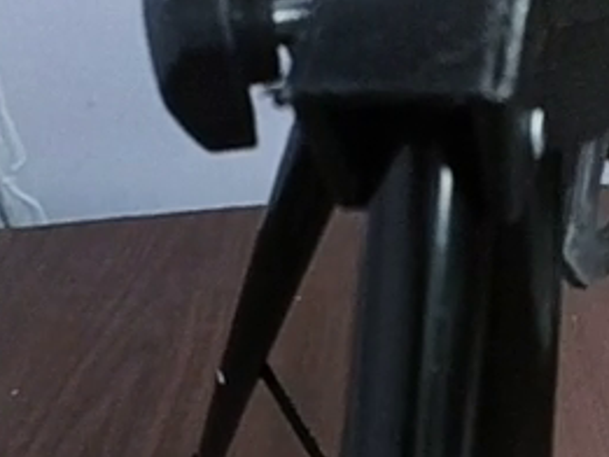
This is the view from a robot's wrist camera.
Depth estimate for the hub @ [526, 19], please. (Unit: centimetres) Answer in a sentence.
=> The camera sees the hub @ [526, 19] at a depth of 6.4 cm.
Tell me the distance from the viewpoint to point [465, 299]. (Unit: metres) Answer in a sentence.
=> The distance between the lens and point [465, 299] is 0.069 m.
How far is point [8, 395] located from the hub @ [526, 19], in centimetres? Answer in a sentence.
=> Measured point to point, point [8, 395] and the hub @ [526, 19] are 46.3 cm apart.
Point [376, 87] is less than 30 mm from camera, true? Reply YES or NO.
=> NO
